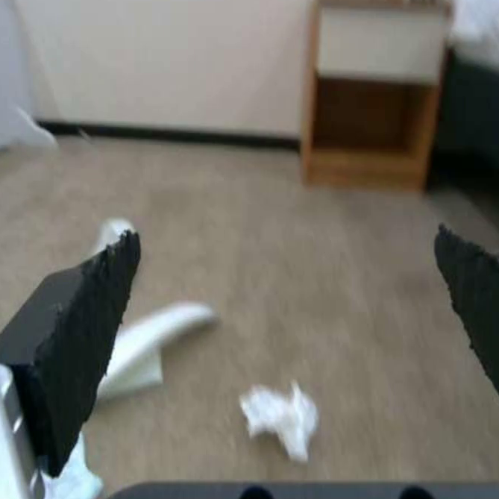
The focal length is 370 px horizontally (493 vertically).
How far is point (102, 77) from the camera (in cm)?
145.9
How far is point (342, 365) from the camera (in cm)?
62.4
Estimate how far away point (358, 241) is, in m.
0.954
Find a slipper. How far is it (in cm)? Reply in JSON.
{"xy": [151, 340], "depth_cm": 56.9}
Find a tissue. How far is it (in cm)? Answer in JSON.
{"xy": [283, 417], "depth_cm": 50.8}
